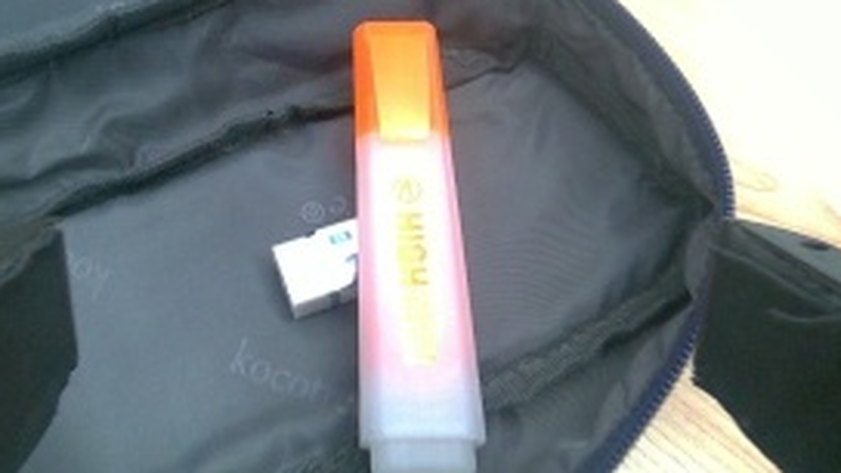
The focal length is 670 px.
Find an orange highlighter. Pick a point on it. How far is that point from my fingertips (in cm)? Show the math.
Where the fingertips would meet: pixel (376, 242), depth: about 11.2 cm
Orange highlighter: pixel (422, 409), depth: about 13.3 cm
Ahead = object depth - fingertip depth = 13.3 - 11.2 = 2.1 cm
Right of the fingertips: about 1.1 cm
Down from the fingertips: about 3.4 cm
Straight-line distance = sqrt(ahead^2 + right^2 + down^2) = sqrt(2.1^2 + 1.1^2 + 3.4^2) = 4.1 cm
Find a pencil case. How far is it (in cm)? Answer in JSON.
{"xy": [85, 54], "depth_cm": 18.4}
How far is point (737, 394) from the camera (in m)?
0.080
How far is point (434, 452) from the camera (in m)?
0.130
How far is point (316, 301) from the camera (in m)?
0.164
